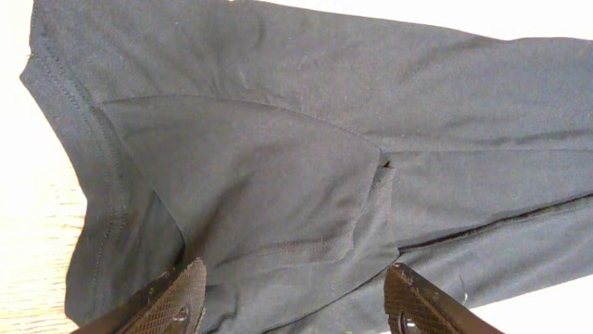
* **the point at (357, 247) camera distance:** 26 cm.
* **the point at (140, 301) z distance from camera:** 6 cm.
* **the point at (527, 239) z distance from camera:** 30 cm.
